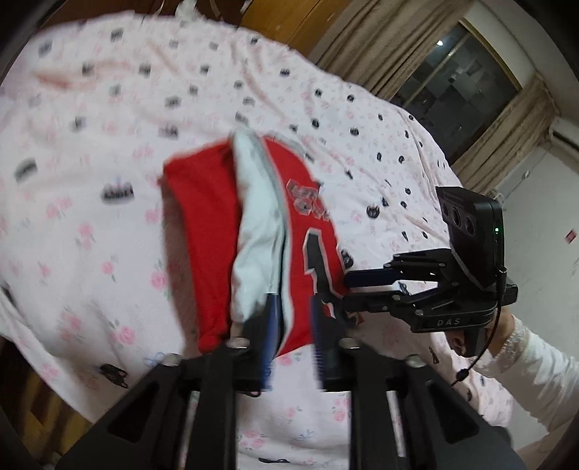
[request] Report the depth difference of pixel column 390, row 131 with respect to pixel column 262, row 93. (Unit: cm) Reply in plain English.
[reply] Behind pixel column 262, row 93, at a greater camera distance, sits pixel column 390, row 131, by 17.2 centimeters.
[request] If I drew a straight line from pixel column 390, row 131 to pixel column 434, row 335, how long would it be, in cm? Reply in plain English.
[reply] Straight-line distance, pixel column 390, row 131 to pixel column 434, row 335: 71.3 centimeters.
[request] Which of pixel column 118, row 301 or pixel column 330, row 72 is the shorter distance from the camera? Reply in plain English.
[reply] Checking pixel column 118, row 301 against pixel column 330, row 72, the one with less depth is pixel column 118, row 301.
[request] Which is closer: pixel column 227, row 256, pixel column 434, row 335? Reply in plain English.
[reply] Of pixel column 227, row 256 and pixel column 434, row 335, the camera is closer to pixel column 227, row 256.
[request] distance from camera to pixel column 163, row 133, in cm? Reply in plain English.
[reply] Along the camera's viewing axis, pixel column 163, row 133 is 22.4 centimeters out.
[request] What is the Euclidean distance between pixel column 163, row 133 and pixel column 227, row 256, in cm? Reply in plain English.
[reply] Pixel column 163, row 133 and pixel column 227, row 256 sit about 22.3 centimeters from each other.
